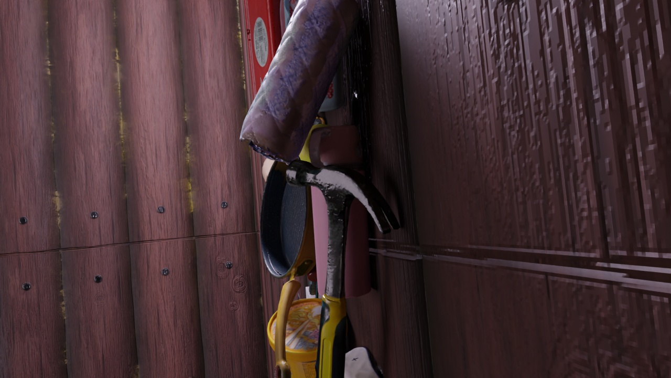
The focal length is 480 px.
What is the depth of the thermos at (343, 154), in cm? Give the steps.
Edge pixels: (335, 125), (345, 297)
Physical size across the line of sight ~ 20.2 cm
Apparent size = sqrt((345 - 335)**2 + (297 - 125)**2) = 172 px
Distance = focal length * physical size / apparent size = 480 * 20.2 / 172 = 56.4 cm
